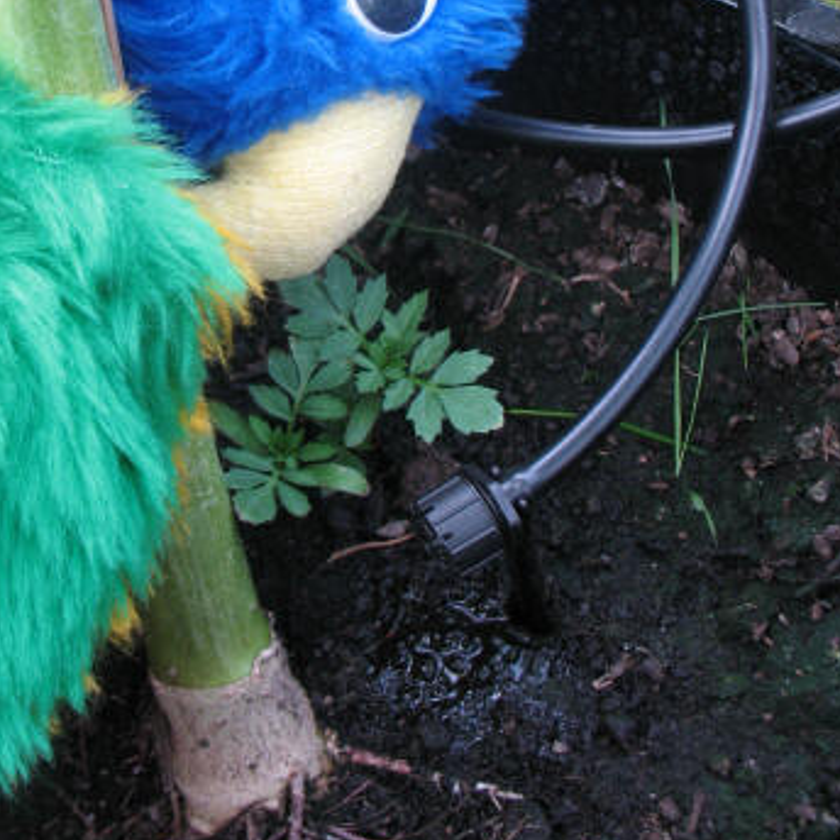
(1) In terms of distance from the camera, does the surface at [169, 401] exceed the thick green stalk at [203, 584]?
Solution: no
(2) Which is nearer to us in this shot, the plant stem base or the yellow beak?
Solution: the yellow beak
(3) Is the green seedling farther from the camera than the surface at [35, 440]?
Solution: yes
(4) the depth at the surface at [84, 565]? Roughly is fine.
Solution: 30cm
